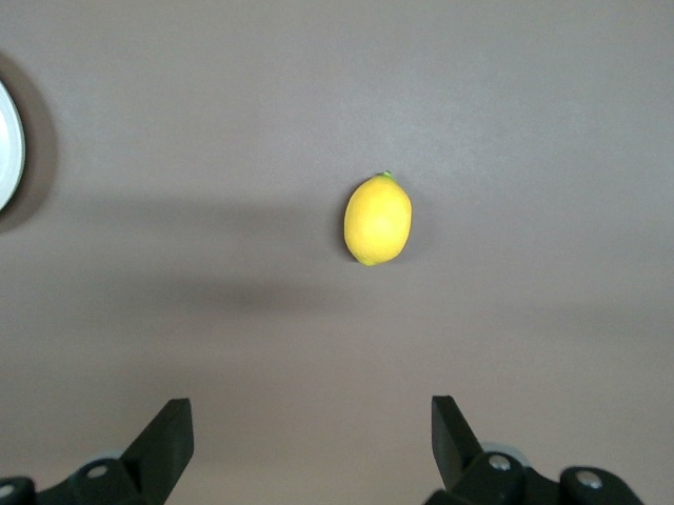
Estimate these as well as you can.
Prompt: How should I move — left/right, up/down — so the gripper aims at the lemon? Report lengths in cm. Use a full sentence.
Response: To aim the arm at the lemon, jog it 4.8 cm to the right and 6.8 cm up.

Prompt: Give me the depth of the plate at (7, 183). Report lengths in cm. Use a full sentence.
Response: The camera sees the plate at a depth of 39.6 cm.

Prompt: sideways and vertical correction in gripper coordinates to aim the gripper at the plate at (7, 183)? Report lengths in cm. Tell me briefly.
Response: Move 31.2 cm to the left and 10.1 cm up.

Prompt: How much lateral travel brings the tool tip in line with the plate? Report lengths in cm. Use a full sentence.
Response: Laterally, the plate lies away from the gripper tips by 31.2 cm to the left.

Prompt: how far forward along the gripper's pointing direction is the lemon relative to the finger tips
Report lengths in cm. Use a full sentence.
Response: Moving straight along its axis, the tool tip reaches the level of the lemon after 21.9 cm.

